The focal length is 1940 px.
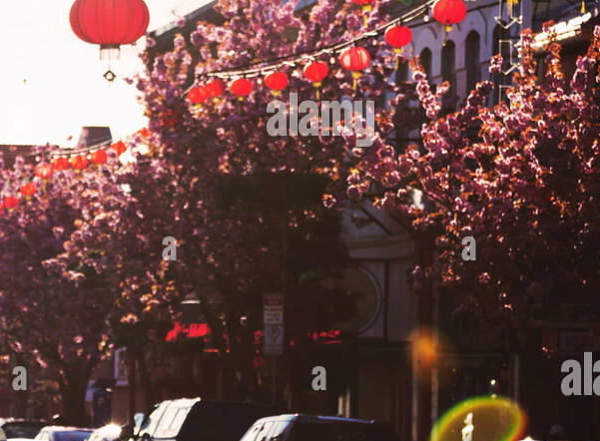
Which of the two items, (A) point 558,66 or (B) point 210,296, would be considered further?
(B) point 210,296

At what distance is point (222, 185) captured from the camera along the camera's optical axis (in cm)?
3654

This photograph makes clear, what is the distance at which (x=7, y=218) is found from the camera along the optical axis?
59368 mm

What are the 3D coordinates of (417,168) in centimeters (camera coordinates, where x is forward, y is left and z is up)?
(2819, -171, 76)

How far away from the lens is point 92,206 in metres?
44.0

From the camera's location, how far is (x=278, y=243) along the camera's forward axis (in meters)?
37.9

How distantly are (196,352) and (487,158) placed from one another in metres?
22.3

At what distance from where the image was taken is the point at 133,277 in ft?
135

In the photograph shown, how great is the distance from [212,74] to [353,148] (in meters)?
3.40

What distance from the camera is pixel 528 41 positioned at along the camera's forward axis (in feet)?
95.0

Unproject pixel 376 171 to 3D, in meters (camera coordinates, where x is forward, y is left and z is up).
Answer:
(29.14, -1.15, 0.74)

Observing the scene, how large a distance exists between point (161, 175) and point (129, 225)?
1.62 meters

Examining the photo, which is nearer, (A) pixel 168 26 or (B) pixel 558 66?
(B) pixel 558 66

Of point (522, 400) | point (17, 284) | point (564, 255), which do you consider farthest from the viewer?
point (17, 284)

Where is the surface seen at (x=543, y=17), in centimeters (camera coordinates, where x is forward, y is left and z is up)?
(3502, -441, 367)

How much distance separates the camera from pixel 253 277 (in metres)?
38.1

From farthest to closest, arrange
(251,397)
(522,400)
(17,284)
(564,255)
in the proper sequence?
(17,284)
(251,397)
(522,400)
(564,255)

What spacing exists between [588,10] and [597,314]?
604cm

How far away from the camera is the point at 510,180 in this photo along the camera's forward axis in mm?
26076

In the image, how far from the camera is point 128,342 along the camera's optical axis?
47.9m

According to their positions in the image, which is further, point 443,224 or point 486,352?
point 486,352

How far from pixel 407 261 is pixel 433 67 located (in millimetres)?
4348

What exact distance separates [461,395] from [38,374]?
3049cm
